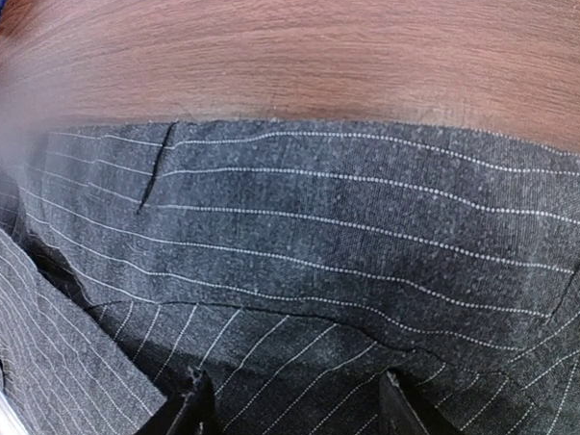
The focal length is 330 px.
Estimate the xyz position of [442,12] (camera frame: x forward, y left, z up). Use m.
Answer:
(0.084, -0.050, 0.068)

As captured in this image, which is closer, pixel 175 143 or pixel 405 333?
pixel 405 333

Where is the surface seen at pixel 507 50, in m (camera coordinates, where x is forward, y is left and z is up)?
(0.077, -0.068, 0.052)

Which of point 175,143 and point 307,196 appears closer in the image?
point 307,196

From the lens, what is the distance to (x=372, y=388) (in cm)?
8.7

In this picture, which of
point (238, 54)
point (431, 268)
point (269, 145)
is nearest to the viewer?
point (431, 268)

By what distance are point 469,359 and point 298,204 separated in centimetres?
6.0

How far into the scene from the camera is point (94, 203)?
120mm

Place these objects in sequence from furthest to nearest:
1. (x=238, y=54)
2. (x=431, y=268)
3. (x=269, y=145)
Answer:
(x=238, y=54)
(x=269, y=145)
(x=431, y=268)

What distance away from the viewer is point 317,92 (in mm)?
102

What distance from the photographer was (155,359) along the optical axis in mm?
109

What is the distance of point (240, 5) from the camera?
113mm

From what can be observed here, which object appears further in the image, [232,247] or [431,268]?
[232,247]

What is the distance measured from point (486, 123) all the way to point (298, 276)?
70mm

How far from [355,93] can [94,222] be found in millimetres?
112

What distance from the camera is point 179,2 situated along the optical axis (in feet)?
0.415

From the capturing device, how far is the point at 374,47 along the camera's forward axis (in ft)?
0.308

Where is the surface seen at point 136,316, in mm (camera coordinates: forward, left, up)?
(112, 59, -38)

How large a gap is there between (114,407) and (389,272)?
12.0 cm

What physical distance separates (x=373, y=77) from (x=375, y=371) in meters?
0.089

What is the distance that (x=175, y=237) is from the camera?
10.0cm

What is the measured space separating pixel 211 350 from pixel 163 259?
1.37 inches

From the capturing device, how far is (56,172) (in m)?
0.131
